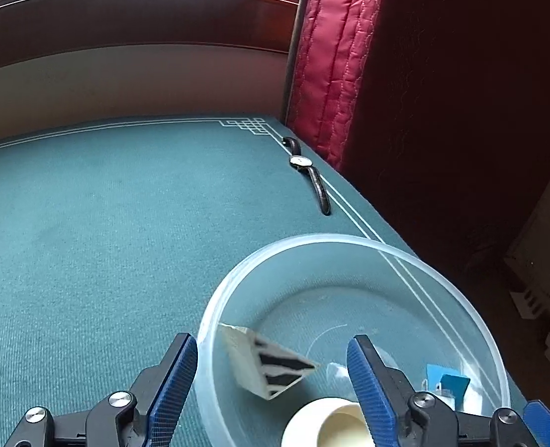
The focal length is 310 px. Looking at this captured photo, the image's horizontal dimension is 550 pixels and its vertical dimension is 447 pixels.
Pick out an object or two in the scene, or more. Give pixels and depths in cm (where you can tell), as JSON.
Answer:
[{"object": "blue cube", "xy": [448, 384], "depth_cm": 17.5}, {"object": "wristwatch", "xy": [310, 175]}, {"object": "clear plastic bowl", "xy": [428, 299]}, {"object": "green table mat", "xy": [70, 230], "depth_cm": 23.4}, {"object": "triangular black-and-white block", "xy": [269, 367], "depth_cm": 14.8}]

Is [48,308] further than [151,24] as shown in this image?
No

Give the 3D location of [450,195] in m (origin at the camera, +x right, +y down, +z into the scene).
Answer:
(0.401, -0.075, 0.620)

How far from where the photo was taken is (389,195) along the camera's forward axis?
50.2 centimetres

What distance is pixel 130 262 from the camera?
0.738 ft

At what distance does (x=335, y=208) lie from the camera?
35.1cm

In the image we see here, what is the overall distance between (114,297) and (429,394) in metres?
0.206

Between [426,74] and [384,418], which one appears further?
[426,74]

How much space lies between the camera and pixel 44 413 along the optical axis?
0.054 m

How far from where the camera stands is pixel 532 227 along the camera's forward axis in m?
1.440

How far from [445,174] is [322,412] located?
1.861 ft

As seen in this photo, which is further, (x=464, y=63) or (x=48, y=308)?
(x=464, y=63)

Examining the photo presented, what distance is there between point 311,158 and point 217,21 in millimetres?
309

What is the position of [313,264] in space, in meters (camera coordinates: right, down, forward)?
(0.031, 0.033, 0.243)

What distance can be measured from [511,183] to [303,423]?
1.083 m

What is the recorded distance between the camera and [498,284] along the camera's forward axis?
1.460 m

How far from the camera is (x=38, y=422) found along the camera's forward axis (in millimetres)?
50

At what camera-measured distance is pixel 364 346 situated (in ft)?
0.337
